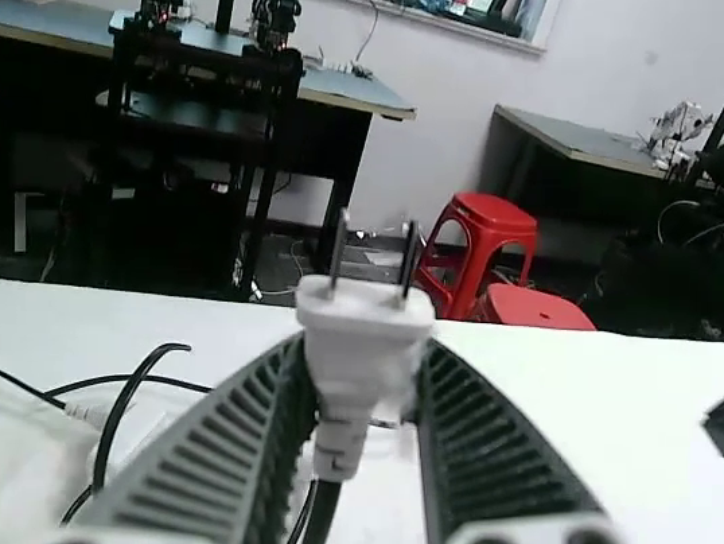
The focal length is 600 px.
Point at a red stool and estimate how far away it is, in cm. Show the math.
Pixel: (506, 303)
Edge pixels: (476, 301), (580, 310)
Span in pixels = sqrt((580 - 476)**2 + (310 - 301)**2) = 104 px
Actual span ~ 26.9 cm
Distance = focal length * actual span / span in pixels = 600 * 26.9 / 104 = 155.2 cm
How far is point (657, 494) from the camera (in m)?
0.45
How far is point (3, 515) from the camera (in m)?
0.30
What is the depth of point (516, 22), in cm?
246.6
